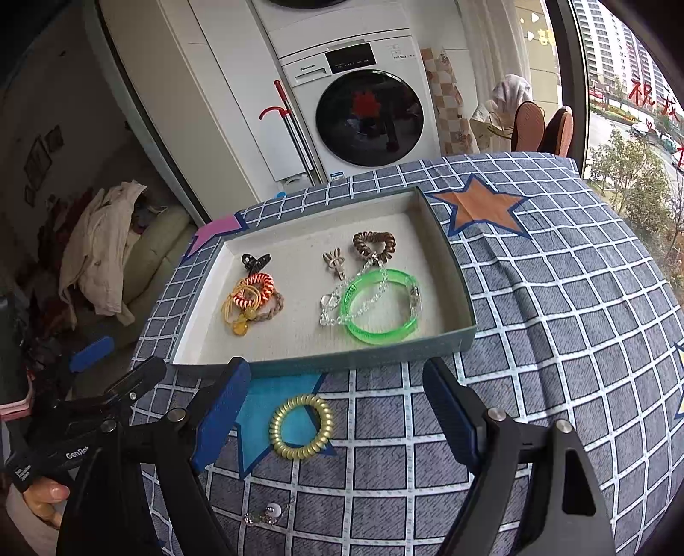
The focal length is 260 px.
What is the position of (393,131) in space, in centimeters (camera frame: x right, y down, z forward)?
(26.9, -73.9, 103.1)

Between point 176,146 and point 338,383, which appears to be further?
point 176,146

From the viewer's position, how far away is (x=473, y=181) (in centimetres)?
33.0

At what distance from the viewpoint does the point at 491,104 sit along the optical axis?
631 mm

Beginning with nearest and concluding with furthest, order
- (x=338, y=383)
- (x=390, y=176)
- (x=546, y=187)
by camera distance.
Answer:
(x=338, y=383) < (x=546, y=187) < (x=390, y=176)

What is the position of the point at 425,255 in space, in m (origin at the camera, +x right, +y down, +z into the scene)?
(0.095, -0.039, 0.265)

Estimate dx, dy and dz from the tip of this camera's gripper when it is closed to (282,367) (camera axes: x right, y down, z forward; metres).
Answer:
(-0.043, 0.025, 0.076)

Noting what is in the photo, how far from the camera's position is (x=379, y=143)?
1078 mm

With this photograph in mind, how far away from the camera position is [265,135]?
42.56 inches

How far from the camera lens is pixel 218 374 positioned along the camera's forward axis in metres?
0.231

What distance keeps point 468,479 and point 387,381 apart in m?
0.100

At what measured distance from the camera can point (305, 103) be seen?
0.945 m

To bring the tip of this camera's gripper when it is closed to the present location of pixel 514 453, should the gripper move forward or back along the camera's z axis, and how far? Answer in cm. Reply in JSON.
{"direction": "back", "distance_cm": 7.9}

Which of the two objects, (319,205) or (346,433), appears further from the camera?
(319,205)

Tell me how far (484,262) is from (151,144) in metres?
1.225

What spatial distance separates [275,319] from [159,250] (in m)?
0.863

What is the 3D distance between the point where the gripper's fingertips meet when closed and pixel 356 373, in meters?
0.086

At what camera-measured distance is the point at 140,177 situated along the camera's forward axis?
3.141ft

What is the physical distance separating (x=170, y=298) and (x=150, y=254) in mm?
623

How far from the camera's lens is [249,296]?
293 millimetres

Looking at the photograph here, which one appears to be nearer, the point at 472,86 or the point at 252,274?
the point at 252,274

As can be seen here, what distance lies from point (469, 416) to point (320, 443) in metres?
0.135

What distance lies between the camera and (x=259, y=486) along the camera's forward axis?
0.162m

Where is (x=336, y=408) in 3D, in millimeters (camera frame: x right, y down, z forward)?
(1, 91, 193)

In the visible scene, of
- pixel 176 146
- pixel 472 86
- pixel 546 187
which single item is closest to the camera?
pixel 546 187

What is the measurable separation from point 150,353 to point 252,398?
22.1 cm

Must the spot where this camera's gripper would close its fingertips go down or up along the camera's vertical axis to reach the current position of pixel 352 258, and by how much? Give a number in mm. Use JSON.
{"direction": "up", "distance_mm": 74}
